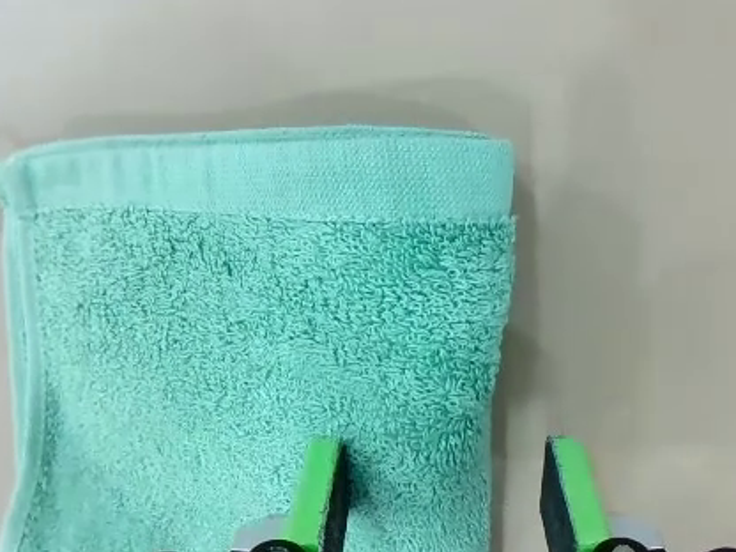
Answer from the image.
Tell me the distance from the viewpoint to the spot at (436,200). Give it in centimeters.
About 13.5 centimeters from the camera.
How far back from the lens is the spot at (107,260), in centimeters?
About 17.4 centimeters from the camera.
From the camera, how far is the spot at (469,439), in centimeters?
I'd estimate 14.1 centimeters.
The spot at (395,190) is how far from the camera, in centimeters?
I'd estimate 13.8 centimeters.
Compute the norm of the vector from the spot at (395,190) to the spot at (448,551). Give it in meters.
Roughly 0.087 meters.
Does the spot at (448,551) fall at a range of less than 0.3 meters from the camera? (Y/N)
Y
